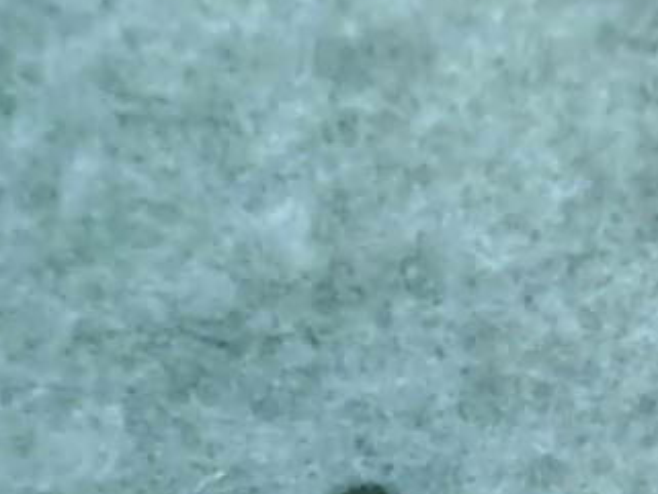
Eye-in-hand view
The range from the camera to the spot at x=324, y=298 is 11.3 cm.
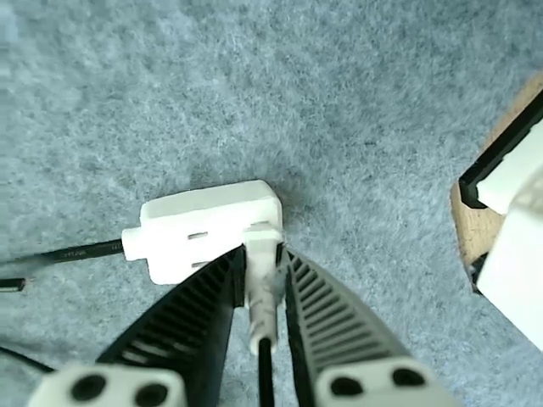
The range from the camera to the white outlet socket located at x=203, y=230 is 13.7 cm.
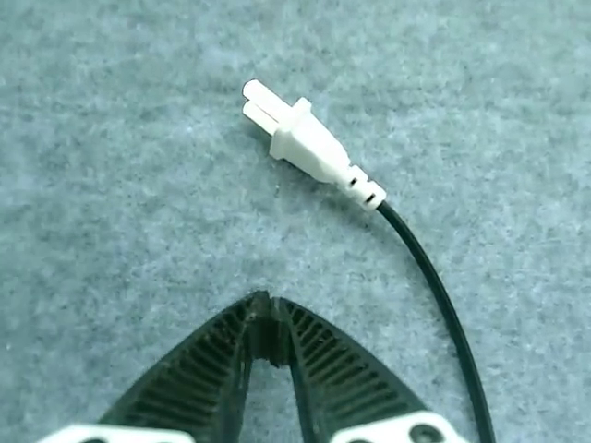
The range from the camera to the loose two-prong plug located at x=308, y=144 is 12.1 cm.
